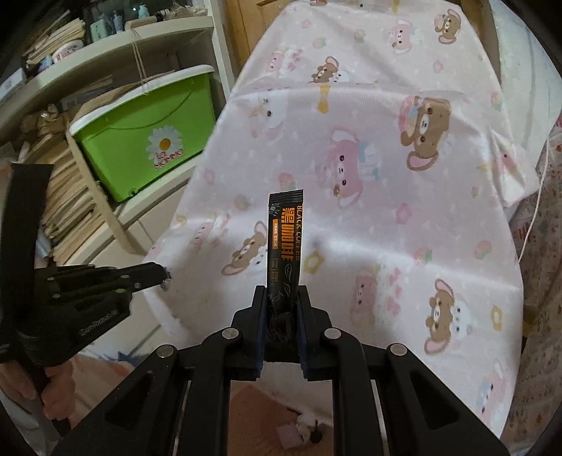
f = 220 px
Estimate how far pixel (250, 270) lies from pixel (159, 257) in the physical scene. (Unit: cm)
About 17.4 centimetres
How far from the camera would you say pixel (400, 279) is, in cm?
About 23.1 centimetres
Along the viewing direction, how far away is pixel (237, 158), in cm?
About 27.6 centimetres
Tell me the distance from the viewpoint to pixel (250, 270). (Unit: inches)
About 11.0 inches
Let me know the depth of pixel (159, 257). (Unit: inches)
About 12.9 inches
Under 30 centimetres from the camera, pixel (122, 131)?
No
